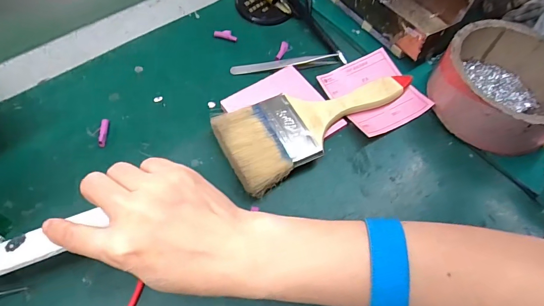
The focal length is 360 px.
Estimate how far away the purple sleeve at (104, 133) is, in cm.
31.4
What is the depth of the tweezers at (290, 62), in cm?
36.6
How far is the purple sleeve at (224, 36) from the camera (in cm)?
38.3
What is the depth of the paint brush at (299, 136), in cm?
32.8
